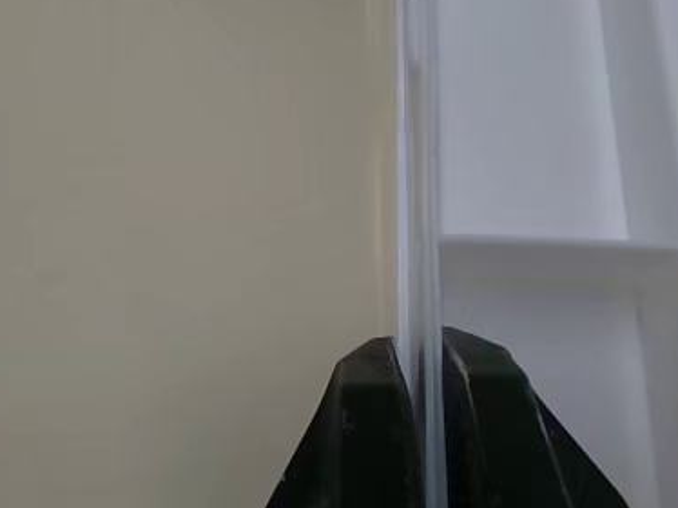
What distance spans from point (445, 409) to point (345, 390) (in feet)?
0.041

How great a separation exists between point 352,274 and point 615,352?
42mm

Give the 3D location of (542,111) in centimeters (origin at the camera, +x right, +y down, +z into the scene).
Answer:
(3.4, -2.3, 11.9)

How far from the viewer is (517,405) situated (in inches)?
2.84

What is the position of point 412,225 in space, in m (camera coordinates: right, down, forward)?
(0.010, -0.004, 0.095)

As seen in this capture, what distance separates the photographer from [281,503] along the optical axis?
0.067 meters

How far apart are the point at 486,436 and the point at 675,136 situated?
0.246 feet

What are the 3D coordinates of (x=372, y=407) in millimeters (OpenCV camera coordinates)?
(3, 15, 72)

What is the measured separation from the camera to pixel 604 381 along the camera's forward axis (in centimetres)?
10.6

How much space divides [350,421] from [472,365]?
0.052 ft

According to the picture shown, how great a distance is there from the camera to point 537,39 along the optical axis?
0.404ft

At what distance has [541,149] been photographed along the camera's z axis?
0.117 metres

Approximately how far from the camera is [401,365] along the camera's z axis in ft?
0.283

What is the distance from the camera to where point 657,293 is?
11.0 cm

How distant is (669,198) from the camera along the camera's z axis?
0.115 m

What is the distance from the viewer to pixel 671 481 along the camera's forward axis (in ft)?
0.333
